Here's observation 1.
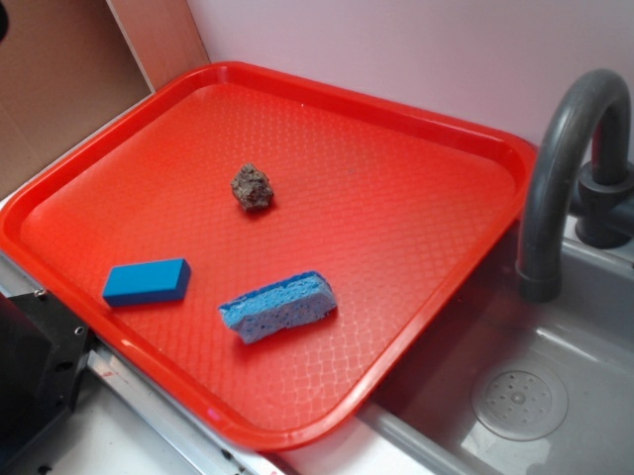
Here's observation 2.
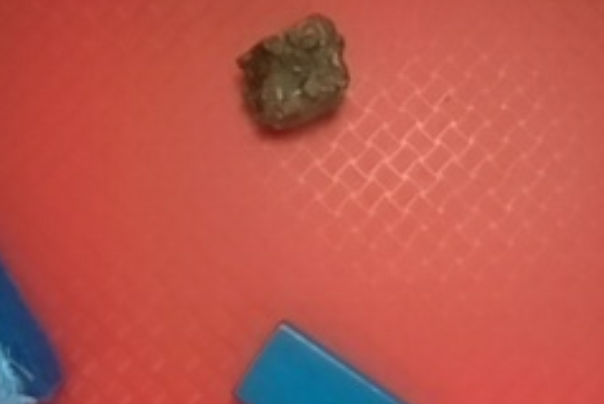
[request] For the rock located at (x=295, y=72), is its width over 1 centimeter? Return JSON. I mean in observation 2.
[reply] {"value": true}
